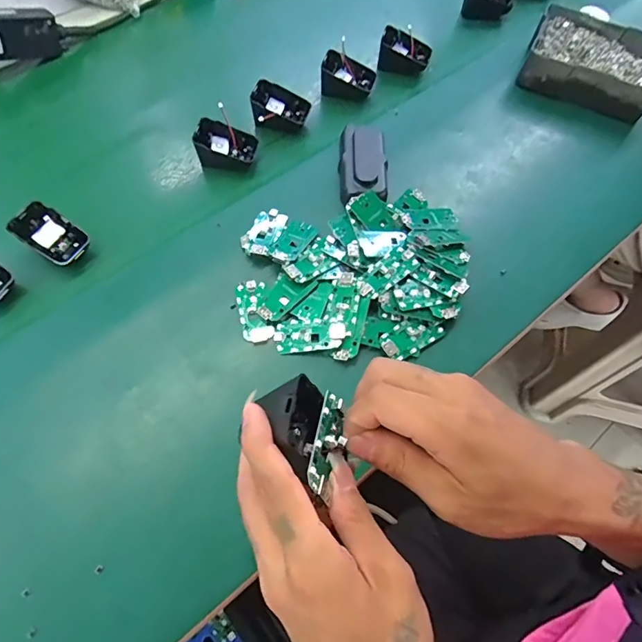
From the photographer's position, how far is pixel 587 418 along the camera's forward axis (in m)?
1.108

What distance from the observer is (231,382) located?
401 millimetres

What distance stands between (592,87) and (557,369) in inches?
27.84

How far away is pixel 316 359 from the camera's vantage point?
0.411 meters

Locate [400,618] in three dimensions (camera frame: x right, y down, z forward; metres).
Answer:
(0.035, 0.131, 0.200)

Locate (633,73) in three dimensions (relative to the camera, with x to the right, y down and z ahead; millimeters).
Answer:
(393, -312, 576)

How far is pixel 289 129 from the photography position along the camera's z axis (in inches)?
21.40

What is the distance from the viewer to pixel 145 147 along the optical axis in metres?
0.658

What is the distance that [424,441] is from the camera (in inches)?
8.79

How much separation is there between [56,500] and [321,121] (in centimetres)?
50.1

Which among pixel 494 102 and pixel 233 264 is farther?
pixel 494 102

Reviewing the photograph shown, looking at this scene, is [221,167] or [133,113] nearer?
[221,167]

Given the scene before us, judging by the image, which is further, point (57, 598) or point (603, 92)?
point (603, 92)

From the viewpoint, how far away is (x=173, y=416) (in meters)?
0.388

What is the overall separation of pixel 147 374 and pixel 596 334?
39.89 inches

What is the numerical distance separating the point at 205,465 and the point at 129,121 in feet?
1.719

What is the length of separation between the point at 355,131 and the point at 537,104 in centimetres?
27.0

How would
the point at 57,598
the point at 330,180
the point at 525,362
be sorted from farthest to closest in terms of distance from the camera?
the point at 525,362 → the point at 330,180 → the point at 57,598

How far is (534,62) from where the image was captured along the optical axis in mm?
562

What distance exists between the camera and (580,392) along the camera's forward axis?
1.025m

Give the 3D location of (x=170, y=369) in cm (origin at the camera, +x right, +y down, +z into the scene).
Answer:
(-13.8, 4.5, 40.5)

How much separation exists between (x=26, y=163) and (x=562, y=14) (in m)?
0.751

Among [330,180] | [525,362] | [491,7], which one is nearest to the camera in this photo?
[330,180]
